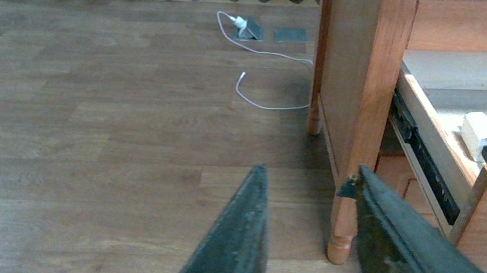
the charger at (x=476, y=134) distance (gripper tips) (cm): 40.6
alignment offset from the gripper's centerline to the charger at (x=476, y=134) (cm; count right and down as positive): (22.4, 18.2)
